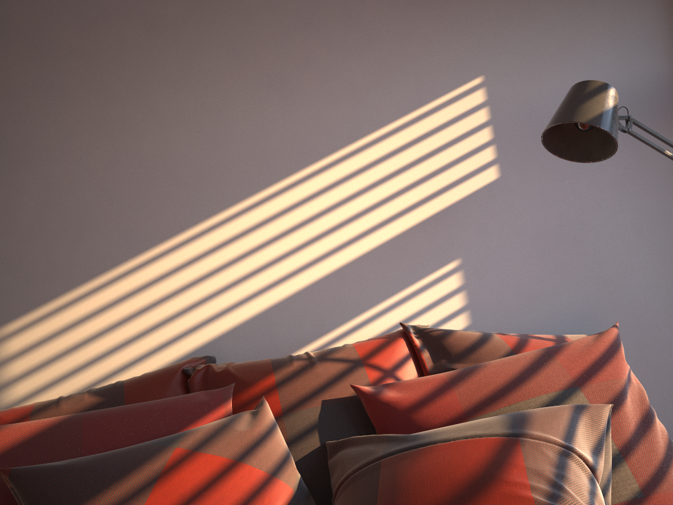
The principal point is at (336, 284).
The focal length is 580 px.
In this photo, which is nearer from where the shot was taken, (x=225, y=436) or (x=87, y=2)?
(x=225, y=436)

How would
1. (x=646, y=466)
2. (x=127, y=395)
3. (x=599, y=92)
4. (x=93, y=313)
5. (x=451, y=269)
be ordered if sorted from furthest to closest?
1. (x=451, y=269)
2. (x=93, y=313)
3. (x=127, y=395)
4. (x=599, y=92)
5. (x=646, y=466)

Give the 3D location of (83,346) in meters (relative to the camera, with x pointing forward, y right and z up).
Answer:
(1.86, -0.81, -0.20)

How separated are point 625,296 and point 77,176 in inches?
76.4

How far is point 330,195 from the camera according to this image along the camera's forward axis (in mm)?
1997

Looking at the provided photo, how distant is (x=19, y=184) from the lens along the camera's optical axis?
1.87 m

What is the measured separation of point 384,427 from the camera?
1441 mm

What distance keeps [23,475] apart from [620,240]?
1991 mm

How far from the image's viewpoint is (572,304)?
2078mm

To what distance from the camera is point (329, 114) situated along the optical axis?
6.62ft

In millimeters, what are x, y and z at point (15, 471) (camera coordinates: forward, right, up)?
(1134, -625, -365)

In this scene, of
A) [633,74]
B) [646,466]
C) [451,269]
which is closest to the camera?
[646,466]

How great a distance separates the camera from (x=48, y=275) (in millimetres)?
1860

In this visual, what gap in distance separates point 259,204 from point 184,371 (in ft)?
2.00

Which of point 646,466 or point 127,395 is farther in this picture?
point 127,395

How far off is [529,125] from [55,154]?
1.63 m

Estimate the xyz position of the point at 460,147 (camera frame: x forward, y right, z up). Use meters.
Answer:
(2.07, 0.44, 0.49)

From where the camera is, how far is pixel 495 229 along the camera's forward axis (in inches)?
81.2

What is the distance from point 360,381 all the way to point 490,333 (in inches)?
18.2

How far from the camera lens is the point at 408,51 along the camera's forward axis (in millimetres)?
2072

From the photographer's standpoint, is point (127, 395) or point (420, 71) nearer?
point (127, 395)

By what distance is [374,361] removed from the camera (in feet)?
5.50

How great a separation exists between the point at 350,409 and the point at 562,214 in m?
1.12
